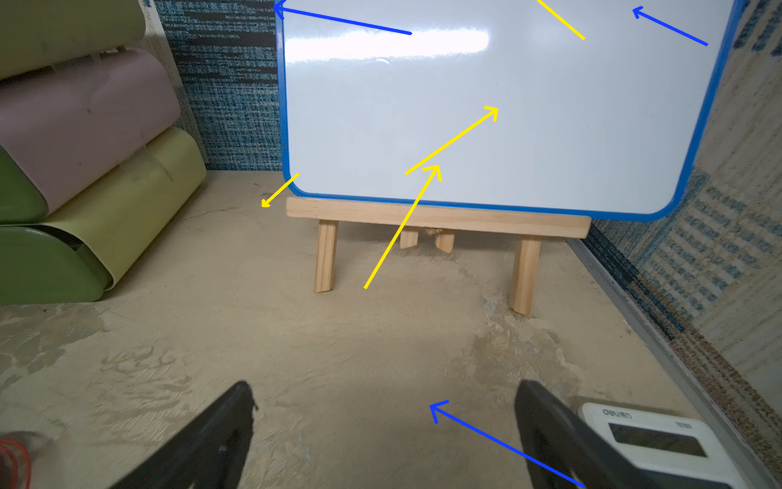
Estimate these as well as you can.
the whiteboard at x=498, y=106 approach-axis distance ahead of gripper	15.3 centimetres.
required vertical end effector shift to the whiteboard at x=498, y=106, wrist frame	Up 8.2 centimetres.
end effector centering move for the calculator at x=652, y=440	Right 16.5 centimetres, down 9.1 centimetres.
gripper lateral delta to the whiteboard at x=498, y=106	Right 7.8 centimetres.
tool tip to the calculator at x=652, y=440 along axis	4.0 centimetres.
